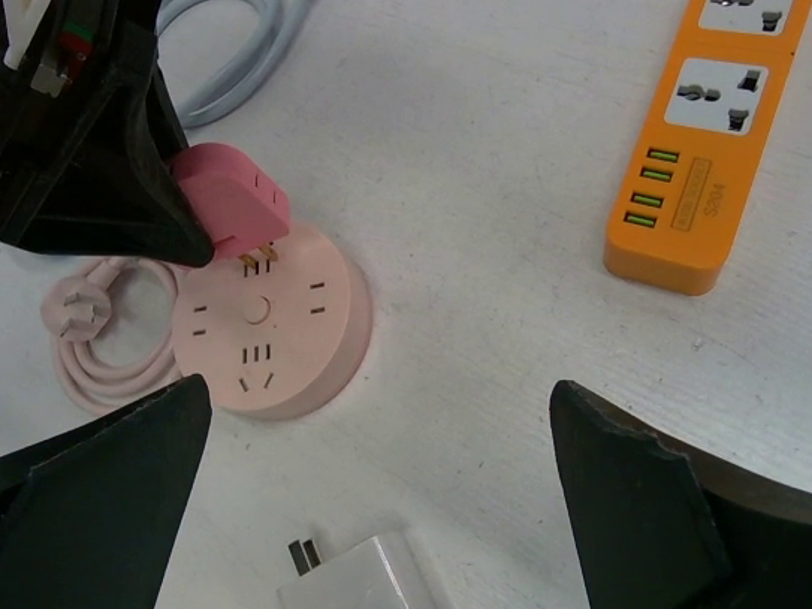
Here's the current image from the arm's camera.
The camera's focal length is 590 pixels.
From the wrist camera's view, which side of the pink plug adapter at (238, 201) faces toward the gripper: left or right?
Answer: Right
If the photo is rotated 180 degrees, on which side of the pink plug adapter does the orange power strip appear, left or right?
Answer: Left
